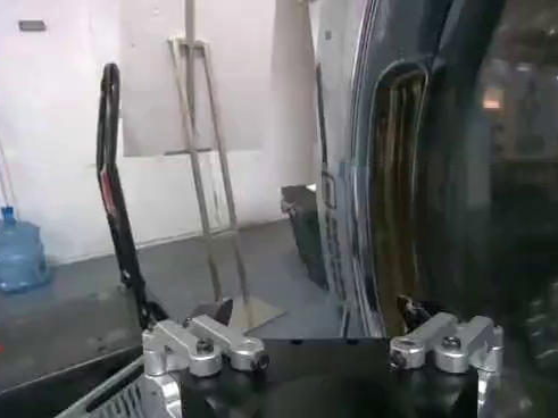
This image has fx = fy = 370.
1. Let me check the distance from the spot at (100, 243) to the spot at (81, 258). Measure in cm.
15.7
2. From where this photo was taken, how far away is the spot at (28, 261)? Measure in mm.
2113
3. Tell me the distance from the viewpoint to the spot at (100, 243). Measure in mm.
2707
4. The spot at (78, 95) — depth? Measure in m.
2.603
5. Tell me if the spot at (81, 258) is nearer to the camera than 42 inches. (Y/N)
N
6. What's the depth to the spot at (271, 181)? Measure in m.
3.000
